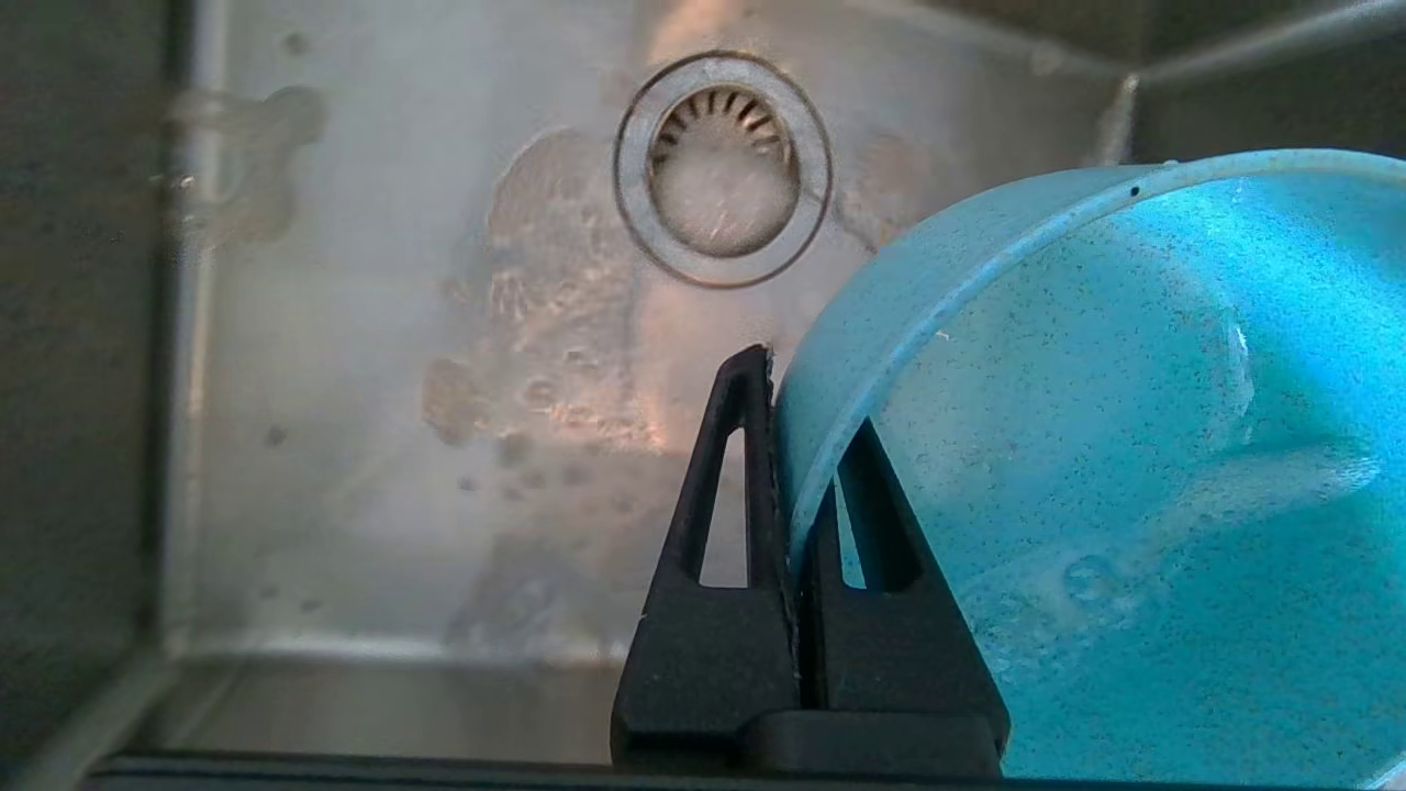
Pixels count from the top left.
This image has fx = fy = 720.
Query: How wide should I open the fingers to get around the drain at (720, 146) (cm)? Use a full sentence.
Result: To fit around the drain at (720, 146), the fingers should spread 11.4 cm.
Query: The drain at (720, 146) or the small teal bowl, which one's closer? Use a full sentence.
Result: Of the small teal bowl and the drain at (720, 146), the camera is closer to the small teal bowl.
